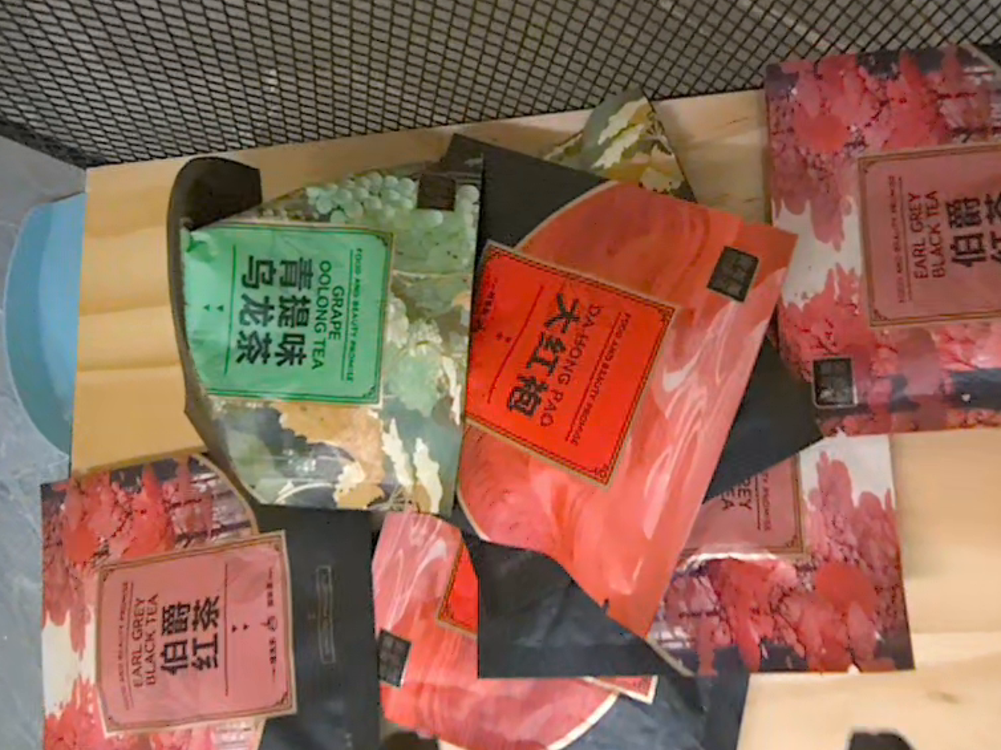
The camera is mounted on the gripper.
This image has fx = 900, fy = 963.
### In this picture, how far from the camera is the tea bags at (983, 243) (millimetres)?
About 197 millimetres

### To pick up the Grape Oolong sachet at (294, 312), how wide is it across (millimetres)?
About 66 millimetres

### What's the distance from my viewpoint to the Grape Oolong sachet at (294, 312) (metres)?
About 0.205 metres

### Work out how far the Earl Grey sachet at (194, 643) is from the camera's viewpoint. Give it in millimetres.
About 214 millimetres

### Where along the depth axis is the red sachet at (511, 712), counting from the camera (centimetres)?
About 19.8 centimetres

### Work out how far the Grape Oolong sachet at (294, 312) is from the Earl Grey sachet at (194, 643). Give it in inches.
About 3.1 inches

